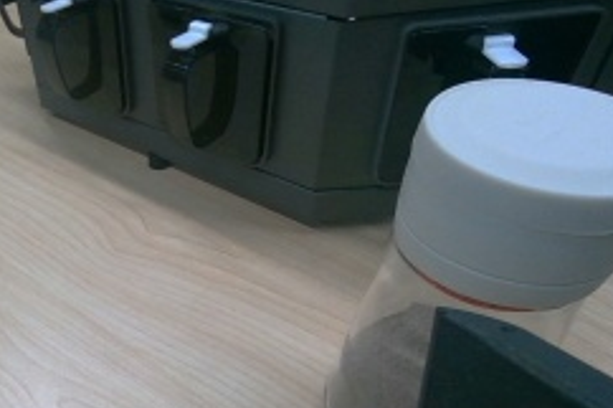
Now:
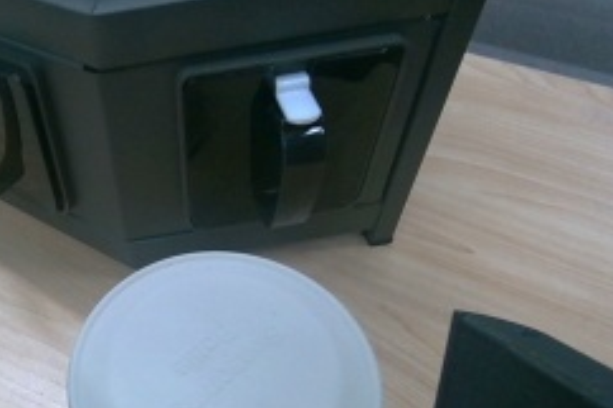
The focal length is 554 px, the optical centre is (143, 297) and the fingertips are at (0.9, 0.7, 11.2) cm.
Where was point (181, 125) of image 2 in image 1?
[391, 73]
